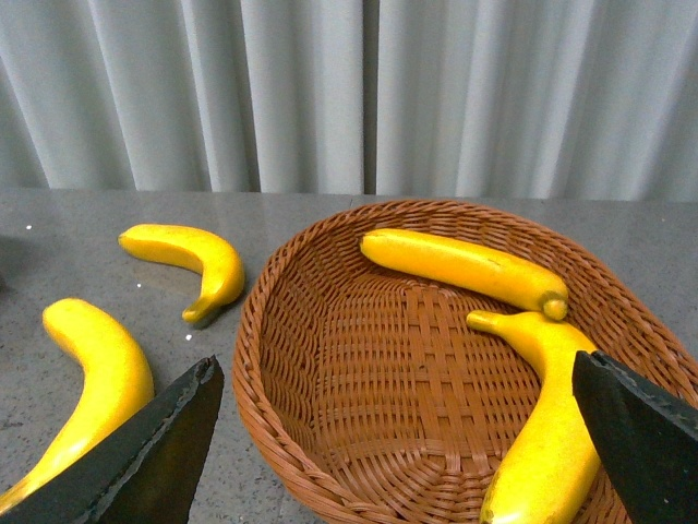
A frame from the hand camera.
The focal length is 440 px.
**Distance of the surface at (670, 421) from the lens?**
2.9 inches

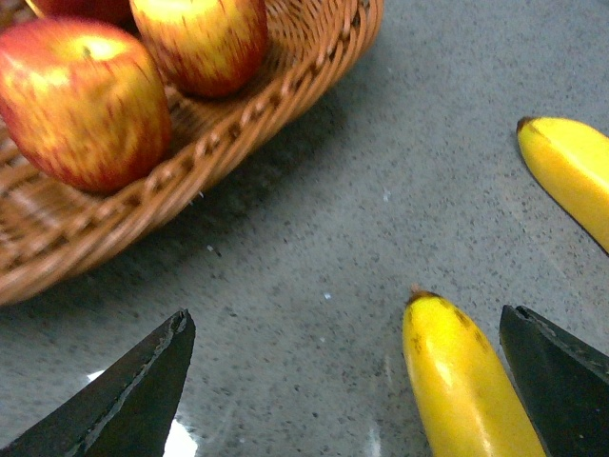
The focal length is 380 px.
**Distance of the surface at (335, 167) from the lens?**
9.3 inches

